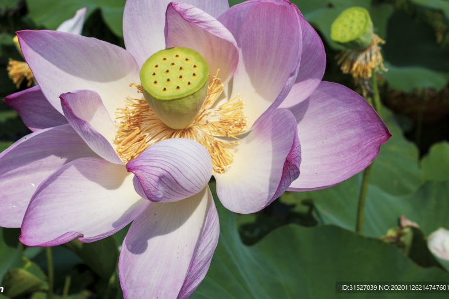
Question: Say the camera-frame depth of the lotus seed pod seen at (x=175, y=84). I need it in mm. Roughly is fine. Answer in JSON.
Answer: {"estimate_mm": 289}

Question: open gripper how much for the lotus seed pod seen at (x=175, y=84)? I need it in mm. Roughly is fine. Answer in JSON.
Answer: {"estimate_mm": 30}

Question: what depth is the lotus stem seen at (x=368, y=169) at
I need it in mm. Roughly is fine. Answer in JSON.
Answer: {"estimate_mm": 387}

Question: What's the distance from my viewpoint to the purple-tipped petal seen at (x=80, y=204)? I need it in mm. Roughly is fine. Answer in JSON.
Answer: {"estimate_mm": 286}

